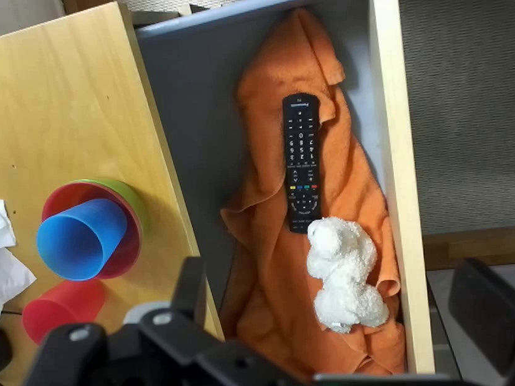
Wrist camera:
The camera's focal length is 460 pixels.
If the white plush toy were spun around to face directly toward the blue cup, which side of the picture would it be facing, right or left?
left
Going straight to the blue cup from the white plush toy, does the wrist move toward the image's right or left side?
left
